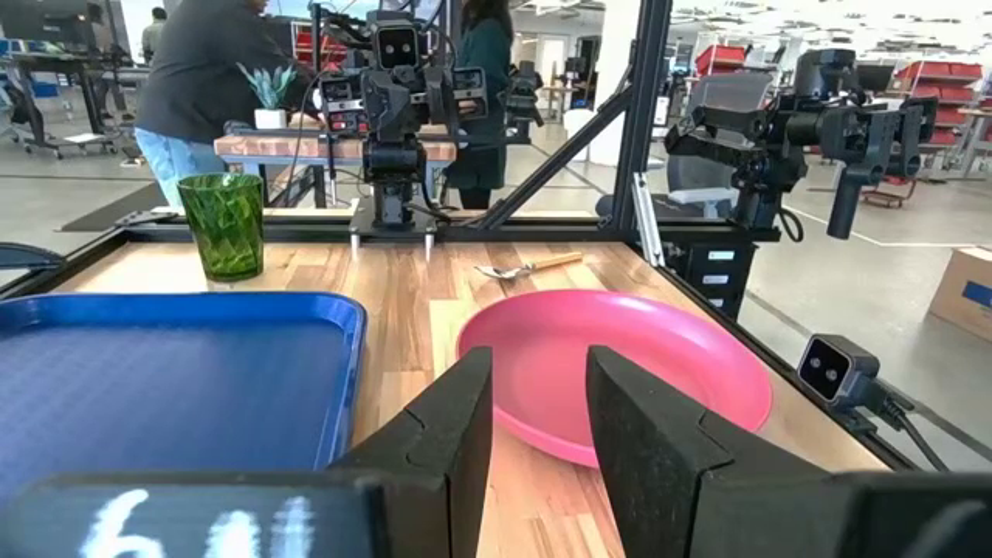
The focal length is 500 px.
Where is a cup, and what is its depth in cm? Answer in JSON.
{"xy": [222, 196], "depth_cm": 56.5}
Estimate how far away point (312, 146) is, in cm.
170.2
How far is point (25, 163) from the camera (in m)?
4.602
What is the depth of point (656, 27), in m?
0.692
